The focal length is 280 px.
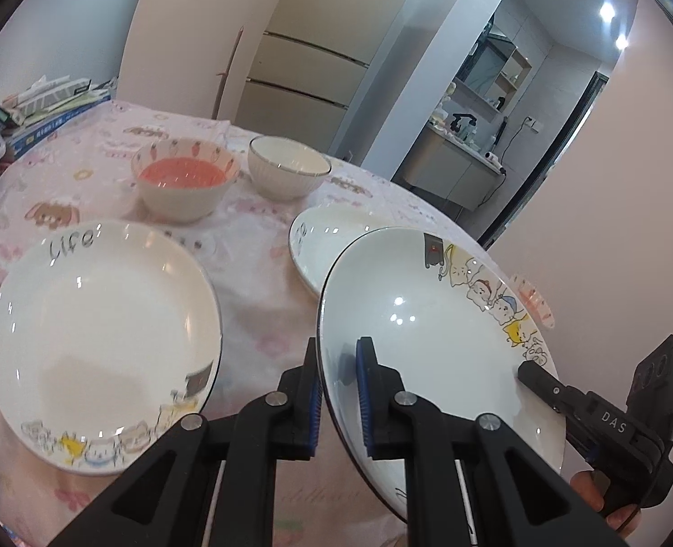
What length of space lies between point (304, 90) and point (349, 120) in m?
0.685

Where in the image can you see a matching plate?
[99, 333]

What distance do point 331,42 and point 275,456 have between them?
1.372 metres

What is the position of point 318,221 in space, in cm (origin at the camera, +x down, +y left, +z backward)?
(-6.2, 2.2, -32.5)

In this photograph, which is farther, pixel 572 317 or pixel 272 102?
pixel 272 102

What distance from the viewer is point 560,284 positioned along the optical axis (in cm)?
51.8

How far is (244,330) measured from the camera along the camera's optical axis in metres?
0.217

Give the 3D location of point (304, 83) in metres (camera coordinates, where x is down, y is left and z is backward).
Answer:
(-0.872, 0.149, -1.057)

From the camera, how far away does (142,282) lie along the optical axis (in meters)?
0.191

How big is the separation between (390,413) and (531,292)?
1.654ft

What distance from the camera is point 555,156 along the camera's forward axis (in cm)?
150.0

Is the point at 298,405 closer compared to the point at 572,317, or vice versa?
the point at 298,405

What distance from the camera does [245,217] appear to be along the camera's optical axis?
1.021 ft

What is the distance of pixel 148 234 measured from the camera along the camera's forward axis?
0.648 ft

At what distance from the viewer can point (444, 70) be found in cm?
112.8

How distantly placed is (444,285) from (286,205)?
243 millimetres

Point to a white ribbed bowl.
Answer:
(289, 165)

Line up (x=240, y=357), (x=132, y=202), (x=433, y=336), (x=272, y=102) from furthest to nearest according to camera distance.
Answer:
(x=272, y=102) → (x=132, y=202) → (x=240, y=357) → (x=433, y=336)

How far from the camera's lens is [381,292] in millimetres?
168
